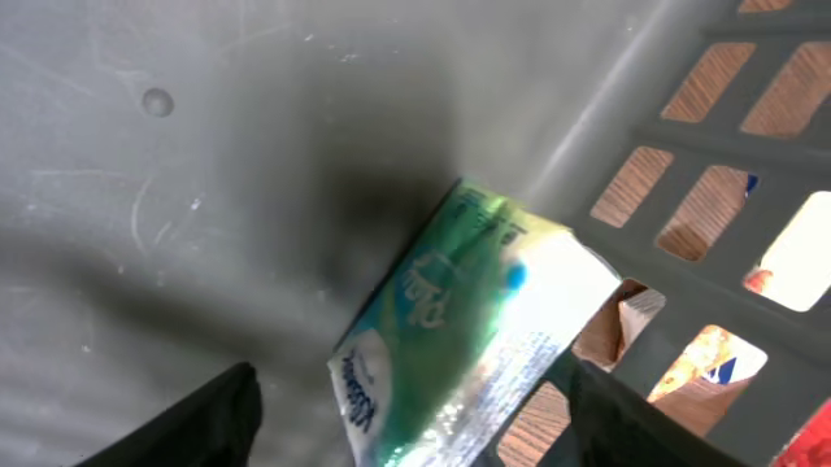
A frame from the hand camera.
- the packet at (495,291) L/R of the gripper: right
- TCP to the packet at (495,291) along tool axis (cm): 0.5
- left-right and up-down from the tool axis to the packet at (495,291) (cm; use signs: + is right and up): 1.8, 2.1
